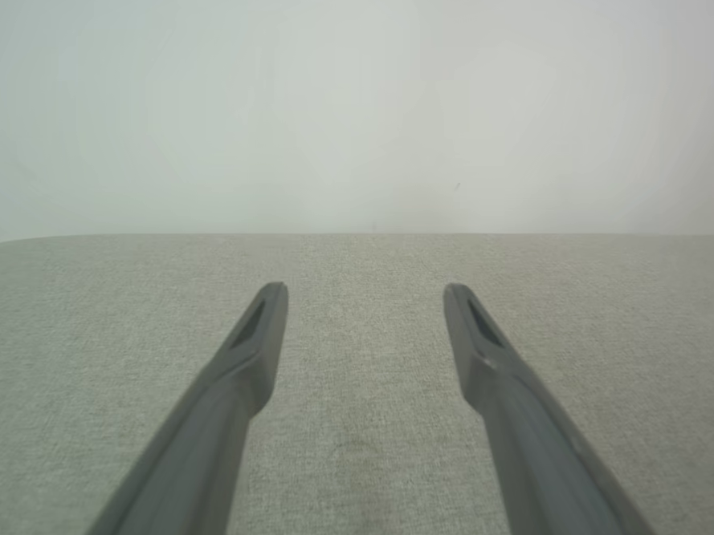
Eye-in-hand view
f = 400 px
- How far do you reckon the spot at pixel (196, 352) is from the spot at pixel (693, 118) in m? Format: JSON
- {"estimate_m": 0.730}
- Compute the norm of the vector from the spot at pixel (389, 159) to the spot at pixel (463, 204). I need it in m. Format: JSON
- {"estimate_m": 0.134}
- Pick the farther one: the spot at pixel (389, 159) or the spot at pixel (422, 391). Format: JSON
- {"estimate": "spot at pixel (389, 159)"}
